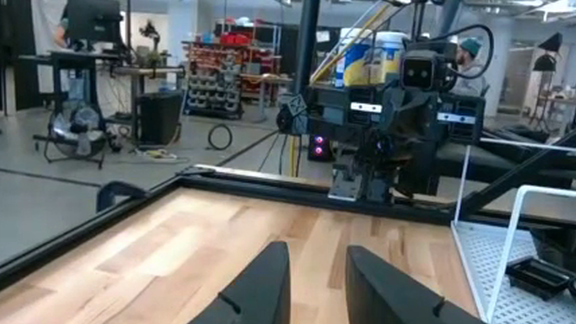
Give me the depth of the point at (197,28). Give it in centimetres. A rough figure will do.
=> 425 centimetres
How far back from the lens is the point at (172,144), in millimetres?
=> 3356 millimetres
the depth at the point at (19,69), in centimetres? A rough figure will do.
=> 439 centimetres
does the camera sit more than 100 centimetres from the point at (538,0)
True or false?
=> true
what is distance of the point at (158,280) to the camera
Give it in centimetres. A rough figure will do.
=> 39 centimetres
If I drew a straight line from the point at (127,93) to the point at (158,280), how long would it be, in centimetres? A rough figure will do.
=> 356 centimetres
